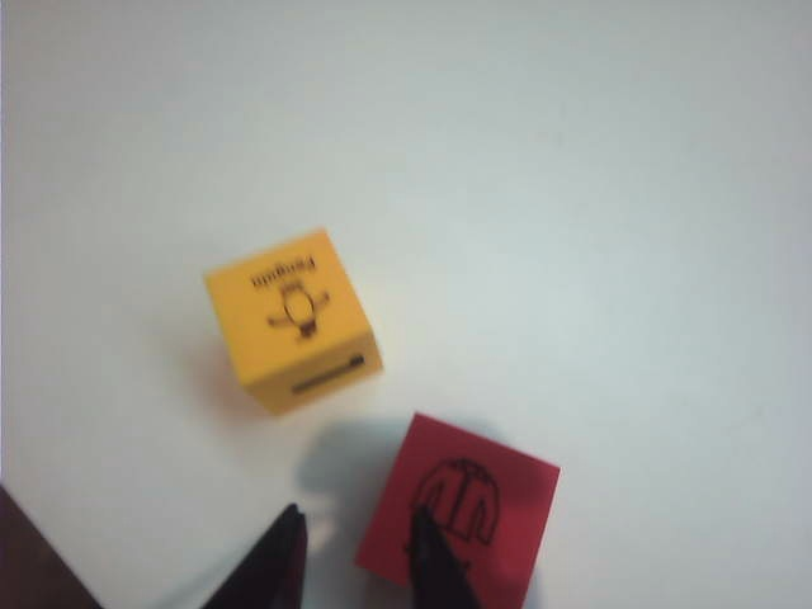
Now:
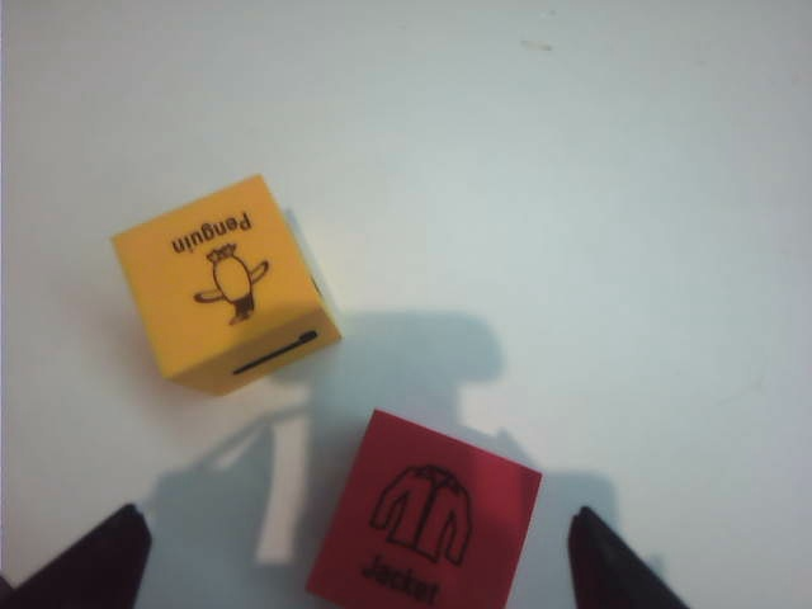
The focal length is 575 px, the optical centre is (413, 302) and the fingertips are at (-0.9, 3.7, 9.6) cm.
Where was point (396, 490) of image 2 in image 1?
[433, 479]
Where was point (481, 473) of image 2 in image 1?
[507, 467]
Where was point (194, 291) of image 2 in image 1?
[268, 316]
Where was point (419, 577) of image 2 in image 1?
[454, 554]
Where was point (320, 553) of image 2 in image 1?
[367, 532]
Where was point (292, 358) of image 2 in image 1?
[341, 383]
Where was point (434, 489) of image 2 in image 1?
[466, 479]
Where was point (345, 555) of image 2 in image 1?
[389, 533]
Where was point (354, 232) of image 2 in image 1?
[396, 282]
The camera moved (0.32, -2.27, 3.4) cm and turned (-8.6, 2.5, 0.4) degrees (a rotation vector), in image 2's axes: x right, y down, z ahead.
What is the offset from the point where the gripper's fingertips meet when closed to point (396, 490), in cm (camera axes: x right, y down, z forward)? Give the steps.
In image 1: (433, 479)
Lens distortion: small
With the camera's turn undone = (433, 479) rotated by (8.6, -2.5, -0.4) degrees = (409, 388)
Disparity in y = 388 − 490 = -102 px
Pixels from centre = 388 − 302 = 86 px
Depth = (focal length × move down − pixels from centre × move ahead) ÷ disparity = (575 × (-2.27) − 86 × 3.4) ÷ (-102) = (-1305.25 − 292.4) ÷ (-102) = -1597.65 ÷ (-102) = 15.7 cm
Right of the camera = (x − centre x) × depth ÷ focal length = (396 − 413) × 15.7 ÷ 575 = -0.5 cm
Down from the camera = (y − centre y) × depth ÷ focal length = (490 − 302) × 15.7 ÷ 575 = 5.1 cm
From the fingertips = (right, down, depth) − fingertips = (-0.5, 5.1, 15.7) − (-0.9, 3.7, 9.6) = (0.4, 1.4, 6.1) cm
Between the fingers? no
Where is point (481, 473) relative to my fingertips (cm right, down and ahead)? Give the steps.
In image 1: (507, 467)
Lens distortion: small
With the camera's turn undone = (507, 467) rotated by (8.6, -2.5, -0.4) degrees = (480, 376)
Disparity in y = 376 − 473 = -97 px
Pixels from centre = 376 − 302 = 74 px
Depth = (focal length × move down − pixels from centre × move ahead) ÷ disparity = (575 × (-2.27) − 74 × 3.4) ÷ (-97) = (-1305.25 − 251.6) ÷ (-97) = -1556.85 ÷ (-97) = 16.1 cm
Right of the camera = (x − centre x) × depth ÷ focal length = (481 − 413) × 16.1 ÷ 575 = 1.9 cm
Down from the camera = (y − centre y) × depth ÷ focal length = (473 − 302) × 16.1 ÷ 575 = 4.8 cm
From the fingertips = (right, down, depth) − fingertips = (1.9, 4.8, 16.1) − (-0.9, 3.7, 9.6) = (2.8, 1.1, 6.5) cm
Between the fingers? no
